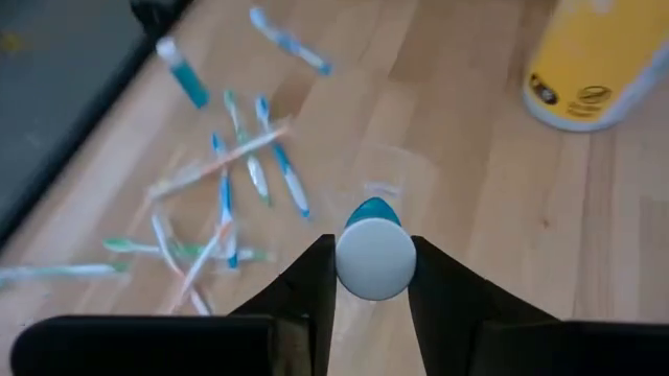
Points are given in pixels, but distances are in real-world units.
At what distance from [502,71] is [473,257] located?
245 millimetres

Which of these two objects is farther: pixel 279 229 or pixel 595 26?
pixel 279 229

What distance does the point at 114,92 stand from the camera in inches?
20.01

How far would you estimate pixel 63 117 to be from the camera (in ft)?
1.883

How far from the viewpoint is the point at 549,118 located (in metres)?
0.365

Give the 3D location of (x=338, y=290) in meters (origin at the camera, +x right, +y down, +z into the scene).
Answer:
(0.000, 0.098, 0.334)

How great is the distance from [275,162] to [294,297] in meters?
0.359

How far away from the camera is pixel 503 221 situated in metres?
0.337

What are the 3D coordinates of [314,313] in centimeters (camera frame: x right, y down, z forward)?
(-0.4, 2.2, 6.2)

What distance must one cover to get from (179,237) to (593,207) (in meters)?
0.439

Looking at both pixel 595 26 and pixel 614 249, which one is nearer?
pixel 595 26

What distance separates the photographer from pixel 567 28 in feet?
0.966

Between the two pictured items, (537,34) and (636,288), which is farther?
(537,34)

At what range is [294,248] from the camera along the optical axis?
1.184 ft

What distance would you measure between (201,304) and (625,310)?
392mm

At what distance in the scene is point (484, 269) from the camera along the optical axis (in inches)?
12.59

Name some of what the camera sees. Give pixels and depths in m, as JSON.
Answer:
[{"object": "teal tube", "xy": [373, 254], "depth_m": 0.093}, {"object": "scattered toothbrushes", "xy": [226, 193], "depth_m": 0.395}]

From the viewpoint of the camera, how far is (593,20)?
270 mm
